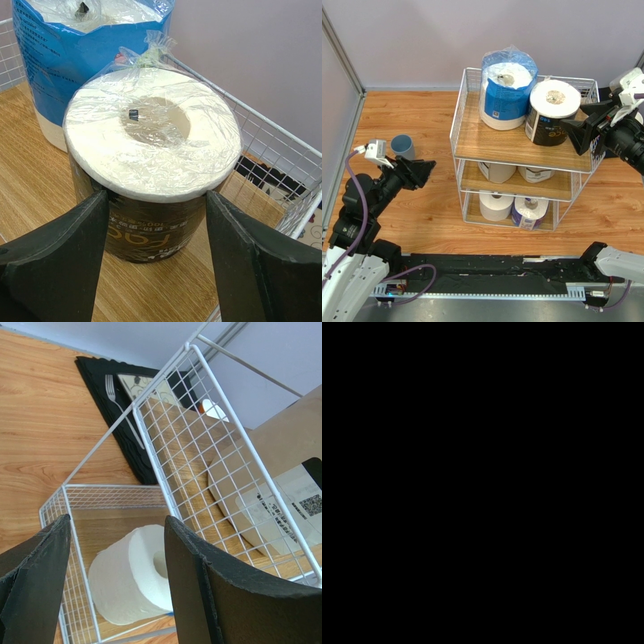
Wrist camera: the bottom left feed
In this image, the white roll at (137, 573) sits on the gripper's right.
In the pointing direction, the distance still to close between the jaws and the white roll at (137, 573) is 5.8 cm.
